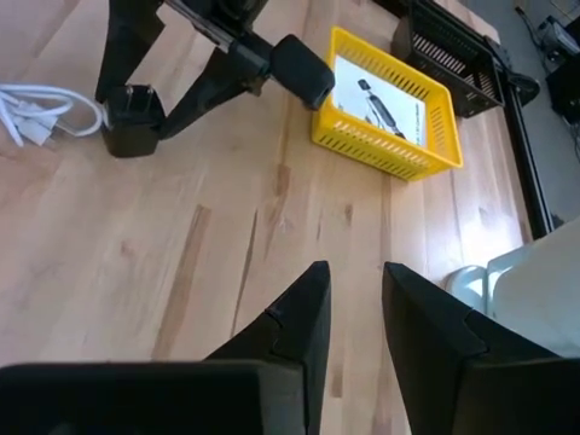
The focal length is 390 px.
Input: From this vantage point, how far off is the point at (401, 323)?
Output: It's about 8.5 centimeters away.
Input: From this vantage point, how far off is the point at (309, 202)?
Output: It's about 33.7 centimeters away.
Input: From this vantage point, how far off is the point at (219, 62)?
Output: It's about 24.5 centimeters away.
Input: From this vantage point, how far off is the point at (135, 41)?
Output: It's about 26.1 centimeters away.
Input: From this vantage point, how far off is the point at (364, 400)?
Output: It's about 28.0 centimeters away.
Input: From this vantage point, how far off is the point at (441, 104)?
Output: It's about 41.5 centimeters away.
